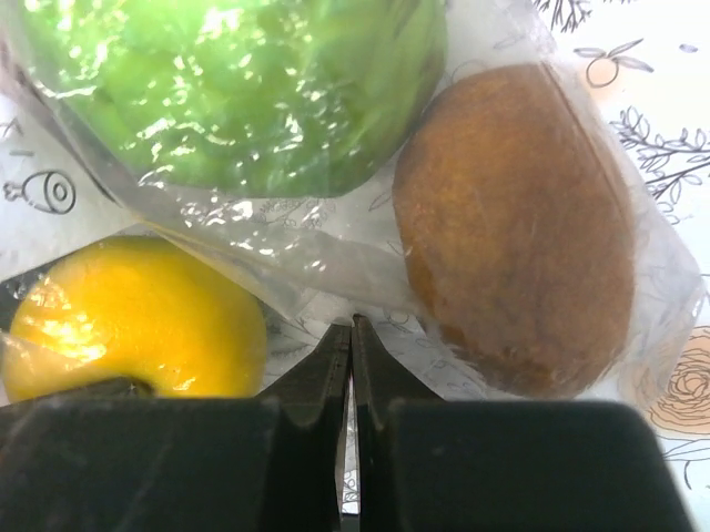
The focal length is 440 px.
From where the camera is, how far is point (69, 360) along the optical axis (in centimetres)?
11.4

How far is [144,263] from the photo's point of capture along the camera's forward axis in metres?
0.12

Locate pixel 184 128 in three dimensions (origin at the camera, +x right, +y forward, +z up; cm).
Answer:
(-3.6, 9.1, 3.0)

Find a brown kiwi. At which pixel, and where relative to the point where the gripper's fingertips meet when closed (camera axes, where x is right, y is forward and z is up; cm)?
(513,227), offset (3.4, -5.9, 2.8)

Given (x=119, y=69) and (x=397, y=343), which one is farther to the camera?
(x=397, y=343)

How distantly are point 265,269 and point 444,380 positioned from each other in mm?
72

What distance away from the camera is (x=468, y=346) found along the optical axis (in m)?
0.10

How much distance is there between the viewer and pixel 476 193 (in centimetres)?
9.1

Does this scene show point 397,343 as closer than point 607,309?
No

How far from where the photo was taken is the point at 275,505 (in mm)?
38

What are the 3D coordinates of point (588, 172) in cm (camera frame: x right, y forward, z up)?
(4.9, 9.1, 2.1)

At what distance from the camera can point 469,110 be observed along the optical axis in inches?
3.67

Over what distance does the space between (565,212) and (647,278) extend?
0.152 ft

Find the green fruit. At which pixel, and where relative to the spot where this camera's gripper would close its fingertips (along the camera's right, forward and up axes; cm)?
(233, 89), offset (-2.2, -6.5, 5.4)

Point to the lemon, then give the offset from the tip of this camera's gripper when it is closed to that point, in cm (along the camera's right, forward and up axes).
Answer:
(133, 316), offset (-5.7, -3.4, 0.7)

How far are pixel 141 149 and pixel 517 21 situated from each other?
93 mm

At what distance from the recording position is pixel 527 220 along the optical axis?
3.55 inches

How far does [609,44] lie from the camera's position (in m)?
0.10

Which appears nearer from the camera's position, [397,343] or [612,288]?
[612,288]

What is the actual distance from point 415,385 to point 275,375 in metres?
0.10
